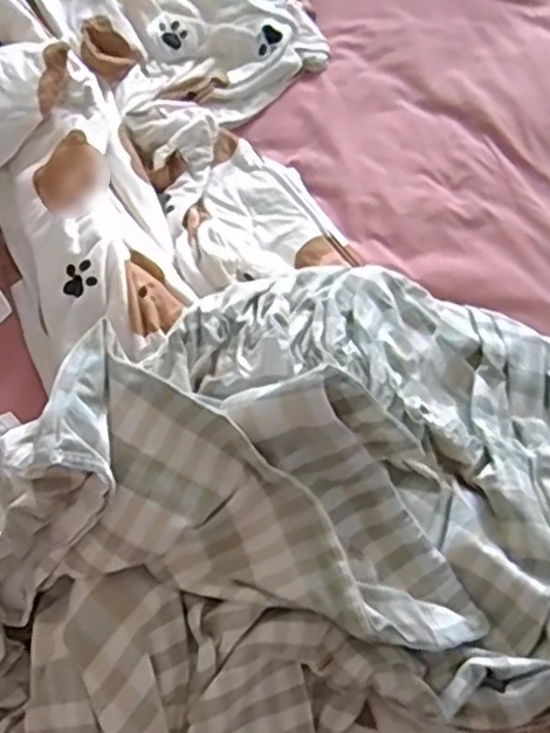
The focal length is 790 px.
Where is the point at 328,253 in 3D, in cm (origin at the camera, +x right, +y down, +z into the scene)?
(5.6, -12.3, 88.5)

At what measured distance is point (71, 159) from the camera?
2.751ft

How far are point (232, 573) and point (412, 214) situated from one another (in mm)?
524

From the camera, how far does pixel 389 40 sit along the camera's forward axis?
3.558ft

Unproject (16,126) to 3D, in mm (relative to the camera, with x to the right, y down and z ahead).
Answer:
(-274, -252, 823)

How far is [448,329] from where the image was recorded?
0.809 meters

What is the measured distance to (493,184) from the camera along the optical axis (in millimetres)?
973

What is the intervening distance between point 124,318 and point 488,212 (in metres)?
0.462

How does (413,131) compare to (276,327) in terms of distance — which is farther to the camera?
(413,131)

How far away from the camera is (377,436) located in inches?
24.11

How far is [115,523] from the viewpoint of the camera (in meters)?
0.542

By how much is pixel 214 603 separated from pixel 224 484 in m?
0.090

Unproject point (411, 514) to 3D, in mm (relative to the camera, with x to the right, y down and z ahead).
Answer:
(110, 123, 650)

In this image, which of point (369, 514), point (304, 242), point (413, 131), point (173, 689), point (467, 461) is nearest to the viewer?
point (173, 689)

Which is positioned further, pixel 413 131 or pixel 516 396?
pixel 413 131

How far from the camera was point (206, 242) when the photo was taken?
2.723 feet

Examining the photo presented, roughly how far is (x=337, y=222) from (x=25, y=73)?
1.249 feet

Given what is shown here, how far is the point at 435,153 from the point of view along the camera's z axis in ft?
3.254

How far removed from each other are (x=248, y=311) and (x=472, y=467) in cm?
24.2

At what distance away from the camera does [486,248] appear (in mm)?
928

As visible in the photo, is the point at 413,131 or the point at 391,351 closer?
the point at 391,351

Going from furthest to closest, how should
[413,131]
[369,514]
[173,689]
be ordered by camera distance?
[413,131] → [369,514] → [173,689]

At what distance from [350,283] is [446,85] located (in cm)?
40.7
